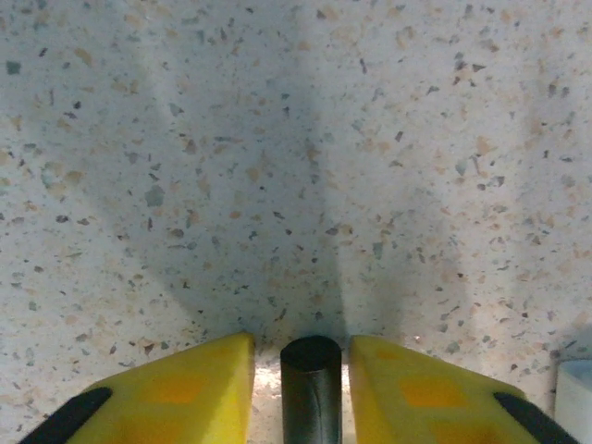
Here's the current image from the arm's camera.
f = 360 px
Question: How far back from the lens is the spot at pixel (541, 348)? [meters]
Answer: 0.097 meters.

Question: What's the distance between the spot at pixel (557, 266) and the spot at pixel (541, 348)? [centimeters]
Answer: 2.4 centimeters.

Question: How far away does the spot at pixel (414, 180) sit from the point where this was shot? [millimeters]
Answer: 85 millimeters.

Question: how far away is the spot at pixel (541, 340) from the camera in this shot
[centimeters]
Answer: 9.7 centimeters.

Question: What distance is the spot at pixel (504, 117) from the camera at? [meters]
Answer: 0.083 meters.

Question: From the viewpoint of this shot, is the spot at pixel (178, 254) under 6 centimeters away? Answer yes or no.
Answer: No.

